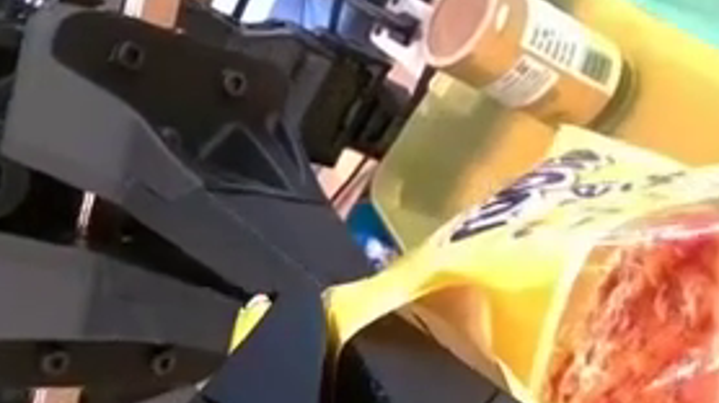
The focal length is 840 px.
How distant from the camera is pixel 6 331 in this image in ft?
0.482

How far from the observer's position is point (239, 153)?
160 millimetres

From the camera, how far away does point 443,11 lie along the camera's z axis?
47.7 centimetres

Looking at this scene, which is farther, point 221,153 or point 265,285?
point 221,153

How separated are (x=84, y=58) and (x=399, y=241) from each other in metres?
0.403

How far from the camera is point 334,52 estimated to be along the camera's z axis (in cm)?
53.5

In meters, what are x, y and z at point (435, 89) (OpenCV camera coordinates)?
(0.051, -0.078, 0.588)

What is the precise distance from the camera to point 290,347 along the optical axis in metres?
0.087

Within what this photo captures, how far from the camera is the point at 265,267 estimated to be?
125mm

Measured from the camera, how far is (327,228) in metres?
0.138

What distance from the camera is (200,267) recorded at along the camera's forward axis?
144mm

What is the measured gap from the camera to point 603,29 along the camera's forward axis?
0.492 meters

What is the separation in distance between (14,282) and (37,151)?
0.025 m

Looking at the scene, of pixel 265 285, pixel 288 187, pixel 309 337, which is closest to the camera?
pixel 309 337

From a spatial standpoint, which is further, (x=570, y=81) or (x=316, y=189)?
(x=570, y=81)

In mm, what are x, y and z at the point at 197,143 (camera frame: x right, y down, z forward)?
(-31, -11, 160)

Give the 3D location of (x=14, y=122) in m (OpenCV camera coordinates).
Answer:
(-0.060, -0.014, 0.141)

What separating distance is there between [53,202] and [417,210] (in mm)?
419

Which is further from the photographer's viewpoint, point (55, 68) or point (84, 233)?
point (84, 233)

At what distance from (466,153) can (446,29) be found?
0.425ft

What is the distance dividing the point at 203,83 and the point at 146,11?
1.9cm

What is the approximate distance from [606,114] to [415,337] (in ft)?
1.424

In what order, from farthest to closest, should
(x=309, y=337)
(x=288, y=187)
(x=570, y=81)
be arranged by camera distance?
(x=570, y=81), (x=288, y=187), (x=309, y=337)
